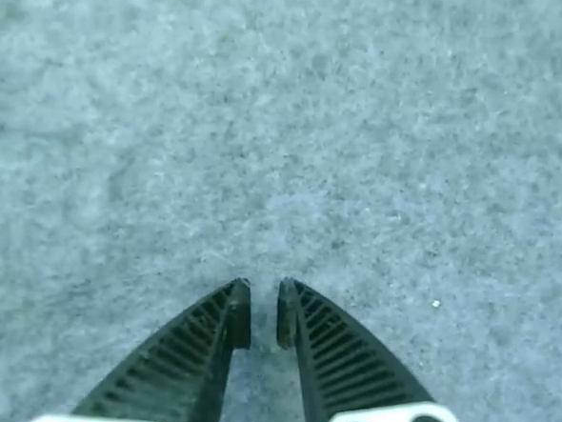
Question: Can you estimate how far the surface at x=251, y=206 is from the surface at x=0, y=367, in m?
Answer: Approx. 0.082 m

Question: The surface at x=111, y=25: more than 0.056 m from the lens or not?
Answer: Yes

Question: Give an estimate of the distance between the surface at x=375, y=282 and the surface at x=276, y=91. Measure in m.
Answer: Approx. 0.063 m

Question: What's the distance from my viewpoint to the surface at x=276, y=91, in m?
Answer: Approx. 0.128 m

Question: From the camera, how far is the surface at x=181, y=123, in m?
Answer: Approx. 0.127 m

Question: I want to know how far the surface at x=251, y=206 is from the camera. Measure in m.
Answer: Approx. 0.125 m

